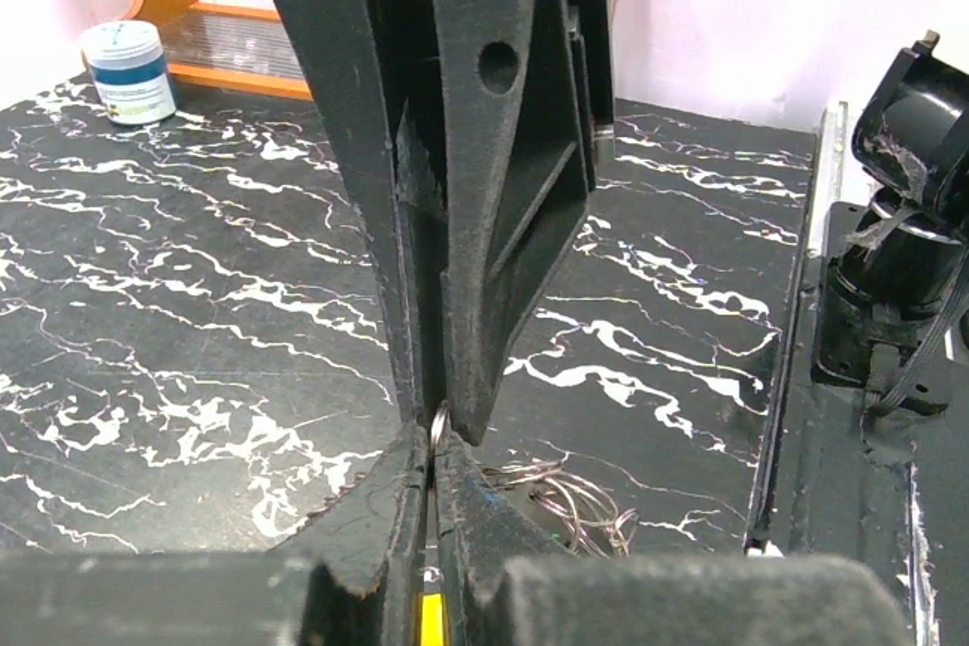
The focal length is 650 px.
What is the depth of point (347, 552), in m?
0.08
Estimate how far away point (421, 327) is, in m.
0.14
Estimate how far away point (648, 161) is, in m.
0.55
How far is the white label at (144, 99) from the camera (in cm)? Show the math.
Real span ≈ 5.8 cm
Endpoints: (105, 104), (172, 97)
Apparent span = √((172 − 105)² + (104 − 97)²) = 67 px
Distance from the camera = focal length × real span ÷ apparent span = 650 × 5.8 ÷ 67 = 56.3 cm
